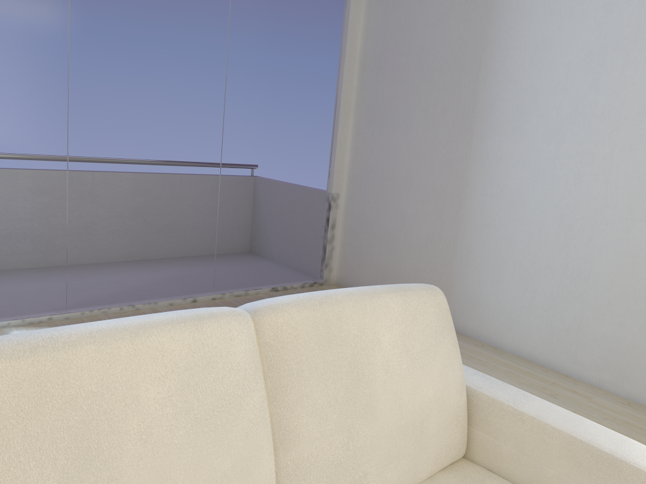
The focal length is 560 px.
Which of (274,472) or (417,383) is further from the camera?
(417,383)

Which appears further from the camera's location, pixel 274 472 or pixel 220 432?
pixel 274 472

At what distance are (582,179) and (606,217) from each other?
25 cm

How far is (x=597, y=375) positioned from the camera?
3.10 m

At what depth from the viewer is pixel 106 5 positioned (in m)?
3.16

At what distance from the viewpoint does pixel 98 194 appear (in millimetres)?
3347

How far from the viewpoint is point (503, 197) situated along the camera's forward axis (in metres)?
3.49

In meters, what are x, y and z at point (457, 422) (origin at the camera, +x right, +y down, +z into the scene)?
(0.36, 0.49, 1.51)

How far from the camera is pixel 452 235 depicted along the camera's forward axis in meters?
3.79

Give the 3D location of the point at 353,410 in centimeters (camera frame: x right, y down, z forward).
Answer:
(7, 38, 126)

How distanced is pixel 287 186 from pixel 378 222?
74 cm

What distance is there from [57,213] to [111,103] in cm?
72

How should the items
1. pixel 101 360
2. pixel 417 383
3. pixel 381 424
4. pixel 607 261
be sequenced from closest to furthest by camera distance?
pixel 101 360
pixel 381 424
pixel 417 383
pixel 607 261

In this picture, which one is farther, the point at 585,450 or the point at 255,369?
the point at 585,450

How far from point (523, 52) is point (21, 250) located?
3.13 metres

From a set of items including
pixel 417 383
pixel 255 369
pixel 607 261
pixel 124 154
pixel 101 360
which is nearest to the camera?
pixel 101 360

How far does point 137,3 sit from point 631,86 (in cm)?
277

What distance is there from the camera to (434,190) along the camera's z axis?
12.7 ft

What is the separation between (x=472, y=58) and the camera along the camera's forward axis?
3604 millimetres

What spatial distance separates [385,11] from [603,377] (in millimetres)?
2887

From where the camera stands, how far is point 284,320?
121 cm

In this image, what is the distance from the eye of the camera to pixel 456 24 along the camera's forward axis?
368 centimetres

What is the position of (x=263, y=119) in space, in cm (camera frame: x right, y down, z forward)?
(-42, -87, 399)
